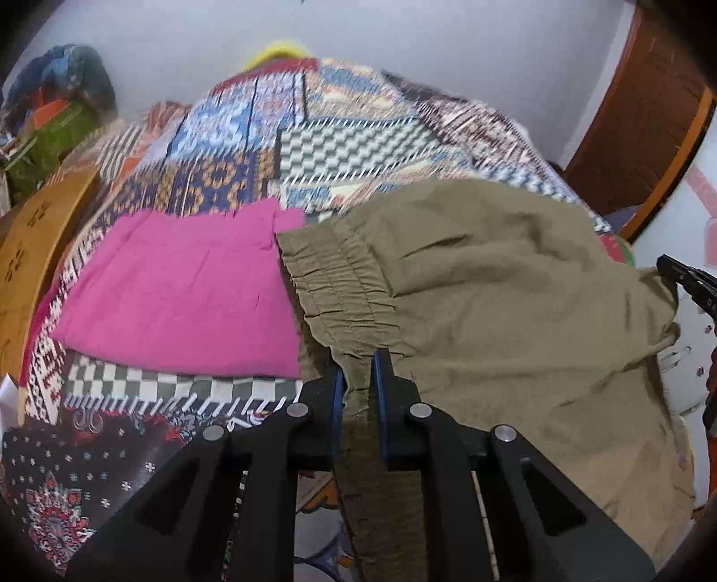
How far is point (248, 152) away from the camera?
0.986ft

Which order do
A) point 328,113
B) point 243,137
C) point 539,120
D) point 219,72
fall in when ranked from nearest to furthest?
1. point 243,137
2. point 328,113
3. point 219,72
4. point 539,120

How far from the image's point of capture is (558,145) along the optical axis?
1.512m

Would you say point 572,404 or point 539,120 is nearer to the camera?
point 572,404

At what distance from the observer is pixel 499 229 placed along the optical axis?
0.631 ft

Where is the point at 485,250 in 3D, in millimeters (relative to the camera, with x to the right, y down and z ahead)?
(86, -26, 172)

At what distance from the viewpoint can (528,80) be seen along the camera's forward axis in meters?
1.045

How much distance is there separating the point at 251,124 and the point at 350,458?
0.406 m

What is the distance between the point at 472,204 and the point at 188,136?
39.4 cm

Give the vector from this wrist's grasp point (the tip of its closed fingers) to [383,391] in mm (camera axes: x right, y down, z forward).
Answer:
(8, 0, -43)

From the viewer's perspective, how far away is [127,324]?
5.77 inches

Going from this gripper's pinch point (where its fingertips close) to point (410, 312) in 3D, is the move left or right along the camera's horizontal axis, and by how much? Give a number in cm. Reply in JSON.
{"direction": "right", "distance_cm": 2.8}

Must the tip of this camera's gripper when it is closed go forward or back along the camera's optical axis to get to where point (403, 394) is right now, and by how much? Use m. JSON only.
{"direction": "back", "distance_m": 0.044}

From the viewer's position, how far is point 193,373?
0.489 feet

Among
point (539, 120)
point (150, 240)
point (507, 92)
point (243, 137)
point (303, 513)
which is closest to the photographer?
point (303, 513)

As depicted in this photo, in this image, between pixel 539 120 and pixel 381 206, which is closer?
pixel 381 206

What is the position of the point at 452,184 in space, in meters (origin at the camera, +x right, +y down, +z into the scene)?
(0.078, -0.087, 0.211)

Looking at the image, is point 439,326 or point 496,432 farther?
point 439,326

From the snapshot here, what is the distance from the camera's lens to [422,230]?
180mm

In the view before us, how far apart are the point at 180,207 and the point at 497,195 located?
325mm

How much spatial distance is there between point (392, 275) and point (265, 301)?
0.287ft

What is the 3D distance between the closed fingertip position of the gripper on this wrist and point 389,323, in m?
0.028

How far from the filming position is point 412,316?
0.490 ft

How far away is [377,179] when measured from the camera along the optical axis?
29.3cm

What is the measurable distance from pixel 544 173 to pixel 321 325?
42.4 centimetres

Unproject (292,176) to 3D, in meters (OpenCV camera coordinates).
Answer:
(-0.080, -0.132, 0.299)

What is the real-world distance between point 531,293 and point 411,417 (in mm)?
140
